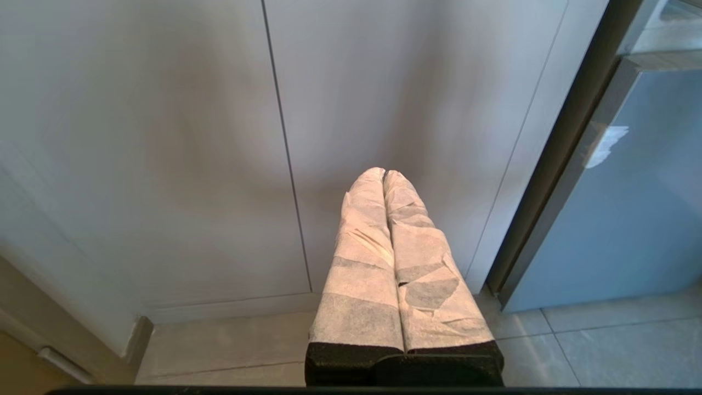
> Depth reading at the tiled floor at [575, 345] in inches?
Roughly 40.3 inches.
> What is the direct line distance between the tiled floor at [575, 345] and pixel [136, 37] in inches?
It's about 49.4 inches.
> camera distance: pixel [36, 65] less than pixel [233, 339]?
Yes
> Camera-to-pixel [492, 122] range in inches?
Close to 26.9 inches.
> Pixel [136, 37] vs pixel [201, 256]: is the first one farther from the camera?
No
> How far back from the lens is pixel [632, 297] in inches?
The depth is 43.9 inches.
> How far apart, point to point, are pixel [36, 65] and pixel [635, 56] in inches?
That's roughly 35.5 inches.
